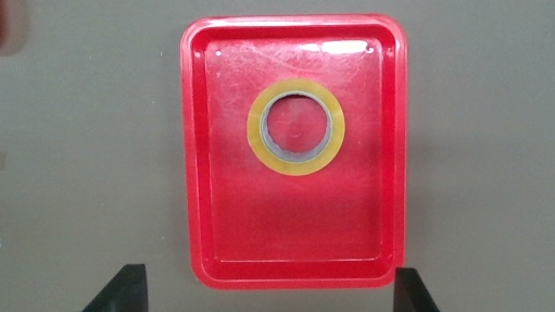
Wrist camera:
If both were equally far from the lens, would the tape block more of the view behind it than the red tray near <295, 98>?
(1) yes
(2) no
2
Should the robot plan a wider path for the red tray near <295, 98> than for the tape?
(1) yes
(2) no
1
